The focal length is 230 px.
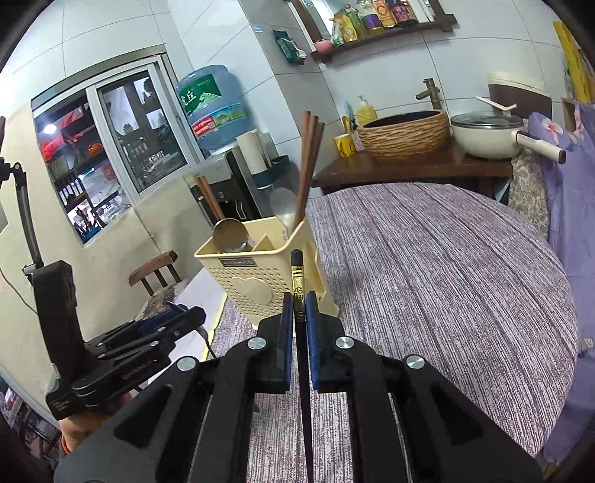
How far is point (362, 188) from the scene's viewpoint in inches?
25.35

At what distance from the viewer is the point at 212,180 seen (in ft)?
3.060

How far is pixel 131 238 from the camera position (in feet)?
2.680

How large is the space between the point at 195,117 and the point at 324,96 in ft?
2.153

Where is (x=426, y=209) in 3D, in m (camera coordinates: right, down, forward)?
(0.274, -0.065, 0.432)

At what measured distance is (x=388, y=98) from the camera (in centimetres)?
90.5

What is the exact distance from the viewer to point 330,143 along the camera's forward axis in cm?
105.2

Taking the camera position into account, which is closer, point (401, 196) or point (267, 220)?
point (267, 220)

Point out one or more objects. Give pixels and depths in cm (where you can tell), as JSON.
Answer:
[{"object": "white pot", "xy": [487, 136]}, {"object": "black chopstick", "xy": [298, 279], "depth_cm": 12.4}, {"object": "purple striped cloth", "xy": [428, 268], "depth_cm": 30.6}]

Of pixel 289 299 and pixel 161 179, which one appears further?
pixel 161 179

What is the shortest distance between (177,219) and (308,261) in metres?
0.959

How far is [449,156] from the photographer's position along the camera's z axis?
62.0 cm

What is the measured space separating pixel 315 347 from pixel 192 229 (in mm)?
1118

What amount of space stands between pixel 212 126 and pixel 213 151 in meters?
0.146

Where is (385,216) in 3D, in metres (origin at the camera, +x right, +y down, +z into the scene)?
(0.193, -0.053, 0.475)

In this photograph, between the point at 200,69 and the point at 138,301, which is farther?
the point at 138,301

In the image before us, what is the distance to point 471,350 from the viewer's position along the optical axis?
17.6 centimetres

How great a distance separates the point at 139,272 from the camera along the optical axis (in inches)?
30.54
